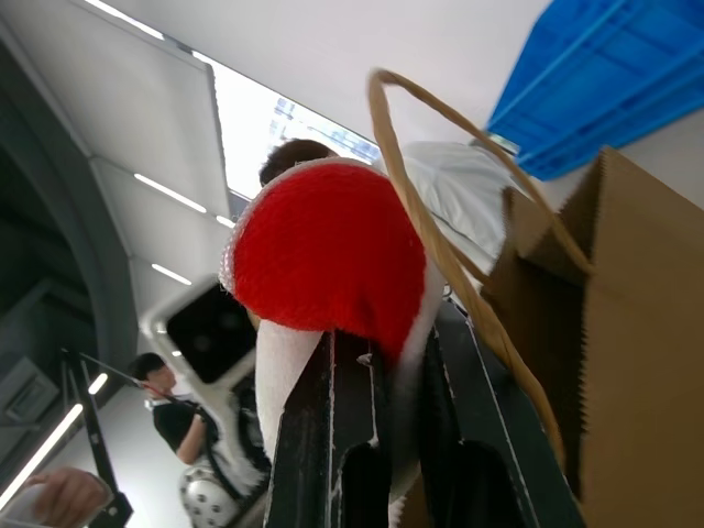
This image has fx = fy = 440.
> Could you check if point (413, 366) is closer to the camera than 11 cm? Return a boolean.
true
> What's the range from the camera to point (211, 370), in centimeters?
20.4 cm or so.
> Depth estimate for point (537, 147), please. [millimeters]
Roughly 623 mm.
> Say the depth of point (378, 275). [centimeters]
Roughly 7.0 cm.
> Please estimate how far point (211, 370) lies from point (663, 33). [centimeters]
I get 47.1 cm.
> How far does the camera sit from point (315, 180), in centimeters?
About 7.4 cm from the camera.
